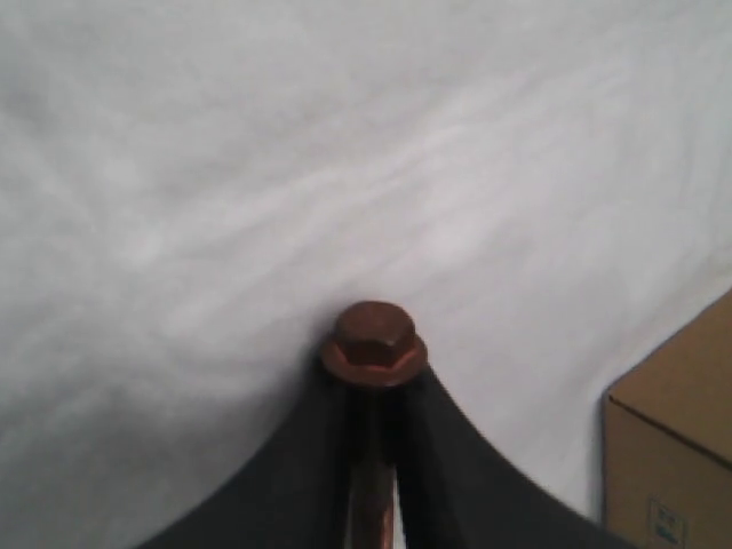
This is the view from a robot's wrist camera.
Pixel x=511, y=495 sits 7 cm from the camera.
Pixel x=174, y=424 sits 10 cm from the camera.
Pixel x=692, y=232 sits 17 cm from the camera.
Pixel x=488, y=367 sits 14 cm from the camera.
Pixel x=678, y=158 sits 15 cm from the camera.
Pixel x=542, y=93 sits 12 cm from the camera.
